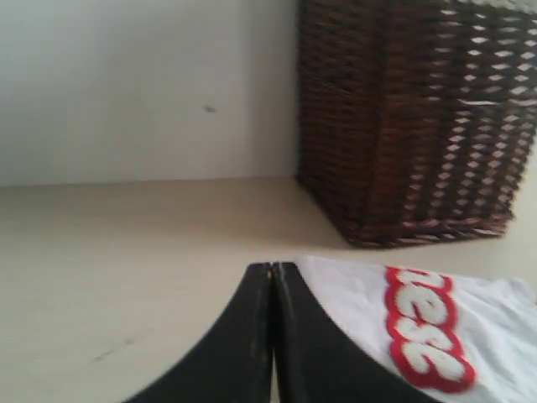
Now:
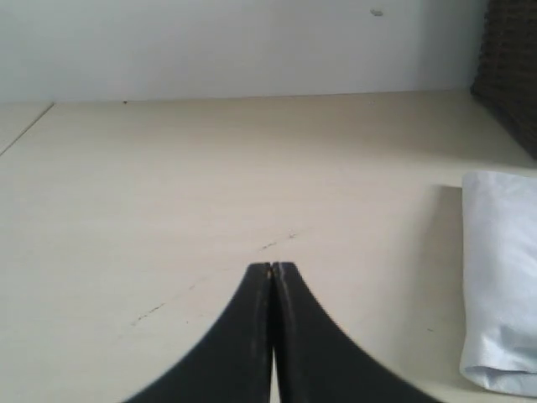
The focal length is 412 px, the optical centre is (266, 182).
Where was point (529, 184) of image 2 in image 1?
[338, 266]
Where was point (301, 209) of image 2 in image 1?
[140, 309]
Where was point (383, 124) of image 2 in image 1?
[223, 211]
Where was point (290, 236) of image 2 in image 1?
[126, 342]
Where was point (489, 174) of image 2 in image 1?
[308, 259]
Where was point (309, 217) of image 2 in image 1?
[147, 317]
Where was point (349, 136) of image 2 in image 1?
[191, 225]
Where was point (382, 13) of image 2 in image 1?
[215, 109]
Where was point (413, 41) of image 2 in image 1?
[245, 136]
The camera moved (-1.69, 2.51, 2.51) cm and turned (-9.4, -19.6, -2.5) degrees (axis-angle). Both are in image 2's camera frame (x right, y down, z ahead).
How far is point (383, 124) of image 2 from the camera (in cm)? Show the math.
In image 1: (223, 211)
Lens distortion: small
Corrected for the turn = (223, 211) rotated by (9.4, 19.6, 2.5) degrees = (367, 144)
Shift in y = 144 - 124 = 20 px
Pixels from centre = 144 - 182 = -38 px
Depth = (focal length * move down - pixels from centre * move ahead) / shift = (412 * 2.51 - (-38) * 2.51) / 20 = (1034.12 - (-95.38)) / 20 = 1129.5 / 20 = 56.5 cm
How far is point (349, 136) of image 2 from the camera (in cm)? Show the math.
In image 1: (191, 225)
Lens distortion: small
Corrected for the turn = (191, 225) rotated by (9.4, 19.6, 2.5) degrees = (333, 156)
Shift in y = 156 - 136 = 20 px
Pixels from centre = 156 - 182 = -26 px
Depth = (focal length * move down - pixels from centre * move ahead) / shift = (412 * 2.51 - (-26) * 2.51) / 20 = (1034.12 - (-65.26)) / 20 = 1099.38 / 20 = 55.0 cm
